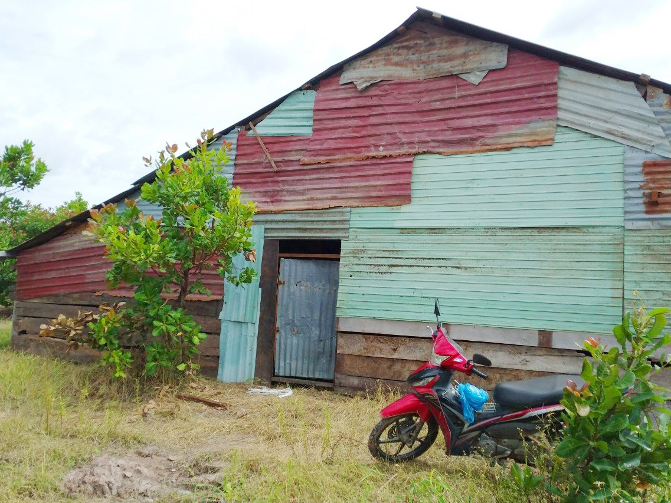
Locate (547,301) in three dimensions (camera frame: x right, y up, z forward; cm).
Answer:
(259, -60, 633)

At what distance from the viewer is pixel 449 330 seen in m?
6.68

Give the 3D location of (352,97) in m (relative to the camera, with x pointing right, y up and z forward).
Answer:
(0.25, 2.32, 7.76)

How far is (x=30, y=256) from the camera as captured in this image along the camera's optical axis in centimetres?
907

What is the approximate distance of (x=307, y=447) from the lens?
15.9 ft

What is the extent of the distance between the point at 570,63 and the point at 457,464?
5.06 m

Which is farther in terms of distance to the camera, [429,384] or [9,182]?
[9,182]

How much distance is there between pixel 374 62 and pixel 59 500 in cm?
659

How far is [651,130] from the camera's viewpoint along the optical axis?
20.0 feet

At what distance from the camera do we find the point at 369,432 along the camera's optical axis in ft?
17.5

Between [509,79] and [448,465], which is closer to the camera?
[448,465]

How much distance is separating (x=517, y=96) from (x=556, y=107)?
0.51 m

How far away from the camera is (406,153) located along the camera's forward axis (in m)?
7.26

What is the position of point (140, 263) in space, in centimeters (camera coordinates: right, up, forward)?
(-237, -15, 626)

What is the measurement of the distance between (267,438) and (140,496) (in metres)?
1.58

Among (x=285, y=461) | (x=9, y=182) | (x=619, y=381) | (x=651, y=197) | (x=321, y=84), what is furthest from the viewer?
(x=9, y=182)

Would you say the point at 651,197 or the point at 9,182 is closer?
the point at 651,197

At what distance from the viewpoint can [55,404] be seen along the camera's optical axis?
6.09m

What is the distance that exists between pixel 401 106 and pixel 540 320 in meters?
3.50

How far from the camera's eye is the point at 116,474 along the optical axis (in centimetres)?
408

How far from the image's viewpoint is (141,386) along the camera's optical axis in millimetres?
7007

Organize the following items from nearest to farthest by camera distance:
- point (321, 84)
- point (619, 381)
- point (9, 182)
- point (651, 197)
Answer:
point (619, 381) → point (651, 197) → point (321, 84) → point (9, 182)

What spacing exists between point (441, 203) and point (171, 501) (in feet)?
15.9
